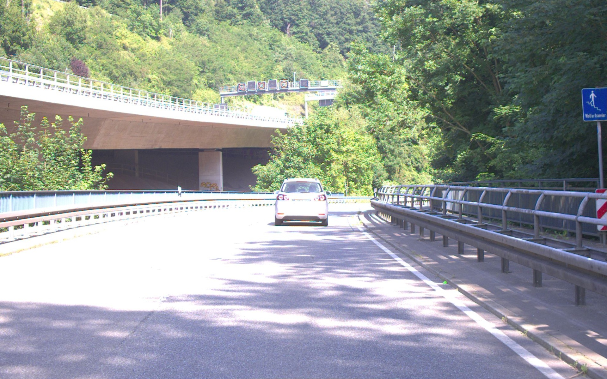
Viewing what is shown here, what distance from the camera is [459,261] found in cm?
1788

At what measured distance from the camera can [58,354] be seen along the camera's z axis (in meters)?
9.18

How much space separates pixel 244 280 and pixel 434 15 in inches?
1238

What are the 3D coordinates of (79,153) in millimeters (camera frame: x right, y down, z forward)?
(-8041, -1137, 39163)

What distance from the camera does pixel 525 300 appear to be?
40.9 feet

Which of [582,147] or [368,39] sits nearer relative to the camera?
[582,147]

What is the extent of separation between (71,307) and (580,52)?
1809cm

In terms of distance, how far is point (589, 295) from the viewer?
11.4 m

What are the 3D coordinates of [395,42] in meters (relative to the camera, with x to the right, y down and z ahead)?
(3.97, -5.96, 45.44)

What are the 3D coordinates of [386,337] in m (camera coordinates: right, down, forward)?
(0.80, 1.42, 10.19)

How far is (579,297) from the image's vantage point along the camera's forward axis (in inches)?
489

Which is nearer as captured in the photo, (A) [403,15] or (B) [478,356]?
(B) [478,356]

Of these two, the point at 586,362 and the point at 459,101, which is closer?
the point at 586,362

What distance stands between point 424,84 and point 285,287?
32.7 metres

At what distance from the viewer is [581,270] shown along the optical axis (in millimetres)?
10410

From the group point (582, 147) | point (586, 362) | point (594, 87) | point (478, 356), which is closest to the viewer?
point (586, 362)

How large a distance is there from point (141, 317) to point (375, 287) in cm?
417

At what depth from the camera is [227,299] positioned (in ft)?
43.0

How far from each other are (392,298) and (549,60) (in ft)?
54.1

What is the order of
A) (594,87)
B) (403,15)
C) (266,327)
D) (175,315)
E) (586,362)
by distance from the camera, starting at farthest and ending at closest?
(403,15) > (594,87) > (175,315) > (266,327) > (586,362)

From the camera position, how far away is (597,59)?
25.7 meters

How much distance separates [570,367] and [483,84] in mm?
38679

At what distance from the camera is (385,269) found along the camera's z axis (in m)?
17.7
